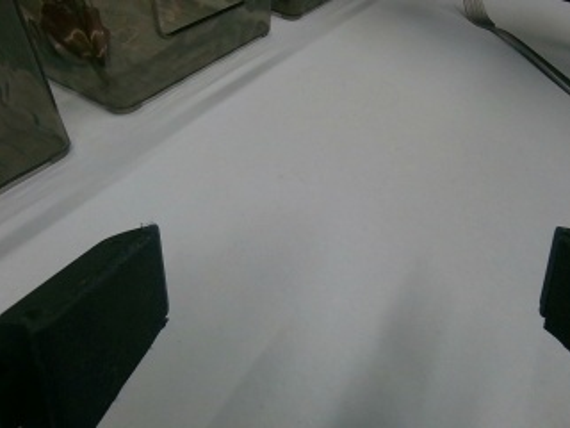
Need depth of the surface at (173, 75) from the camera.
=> Looks like 23.8 cm.
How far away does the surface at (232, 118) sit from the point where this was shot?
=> 22.9 cm.
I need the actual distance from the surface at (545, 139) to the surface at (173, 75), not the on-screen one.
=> ~24.2 cm
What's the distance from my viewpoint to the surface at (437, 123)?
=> The depth is 24.3 cm.
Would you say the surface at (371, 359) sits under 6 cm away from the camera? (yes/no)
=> No.
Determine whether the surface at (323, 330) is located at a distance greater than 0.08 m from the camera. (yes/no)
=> Yes.
